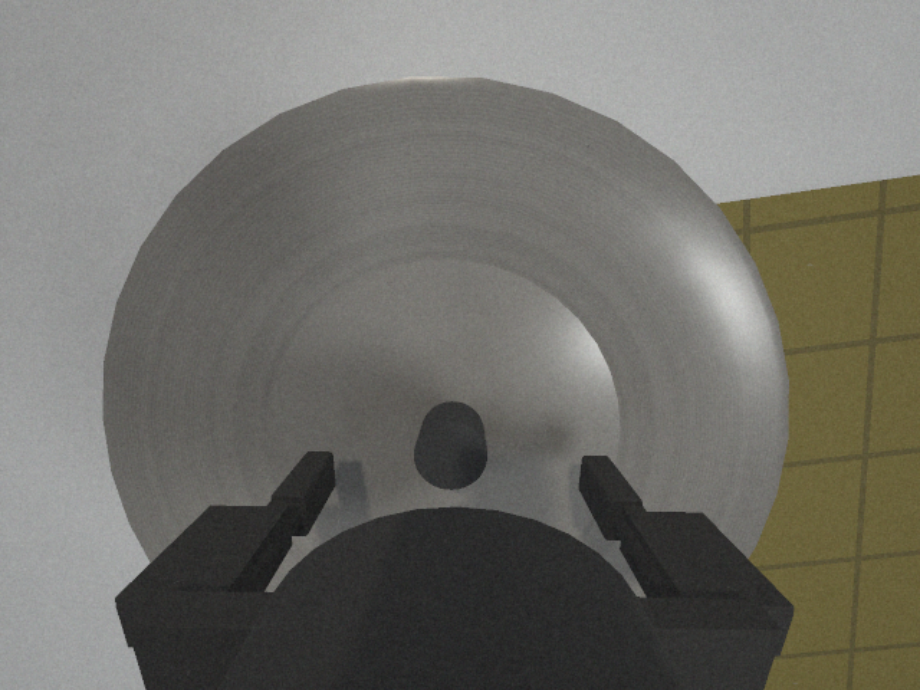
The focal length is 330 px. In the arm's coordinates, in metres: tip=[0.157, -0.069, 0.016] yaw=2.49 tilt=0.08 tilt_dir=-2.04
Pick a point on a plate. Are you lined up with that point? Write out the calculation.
Plate: at (434, 301)
Going straight down, the gripper lands at: (457, 467)
Offset right in the image ≈ -0.008 m
Offset up in the image ≈ 0.054 m
Image right, in the arm's axes = (cos(yaw), sin(yaw)) = (cos(2.49), sin(2.49)) = (-0.795, 0.606)
Image up, in the arm's axes = (-sin(yaw), cos(yaw)) = (-0.606, -0.795)
Move = offset right · image right + offset up · image up = -0.008 · (-0.795, 0.606) + 0.054 · (-0.606, -0.795) = (-0.026, -0.048) m
New position = tip + move = (0.157, -0.069) + (-0.026, -0.048) = (0.131, -0.117) m
Length of the move = √((-0.026)² + (-0.048)²) = 0.055 m
Lined up (within 0.02 m)? 0.055 ≥ 0.02, so no
